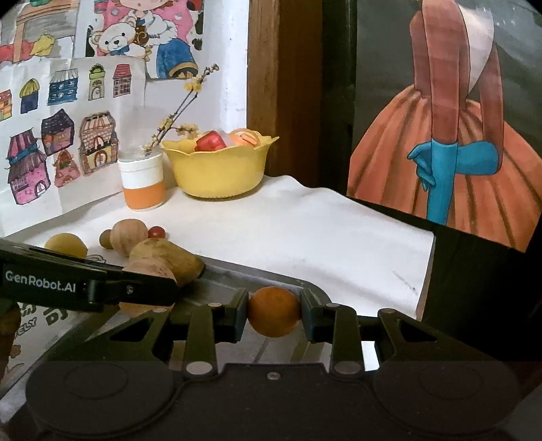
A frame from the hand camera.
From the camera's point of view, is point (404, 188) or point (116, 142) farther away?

point (404, 188)

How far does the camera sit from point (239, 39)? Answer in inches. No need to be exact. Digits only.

18

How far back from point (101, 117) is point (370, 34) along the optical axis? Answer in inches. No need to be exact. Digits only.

5

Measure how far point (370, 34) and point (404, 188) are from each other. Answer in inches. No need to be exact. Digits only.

17

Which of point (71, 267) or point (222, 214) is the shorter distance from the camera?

point (71, 267)

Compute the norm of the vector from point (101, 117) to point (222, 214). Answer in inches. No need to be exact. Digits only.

11

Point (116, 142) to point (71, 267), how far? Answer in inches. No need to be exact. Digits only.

15

